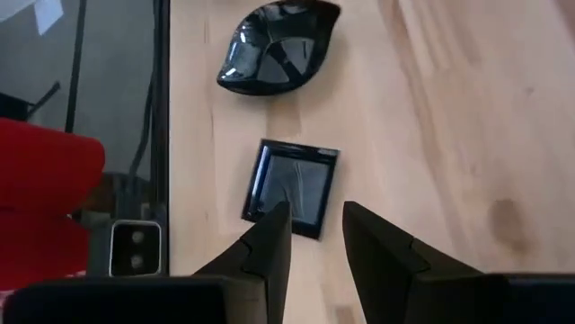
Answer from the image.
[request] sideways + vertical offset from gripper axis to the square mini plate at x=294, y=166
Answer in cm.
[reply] 1.0 cm left and 2.4 cm down.
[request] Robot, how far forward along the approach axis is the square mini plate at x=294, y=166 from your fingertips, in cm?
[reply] 10.7 cm.
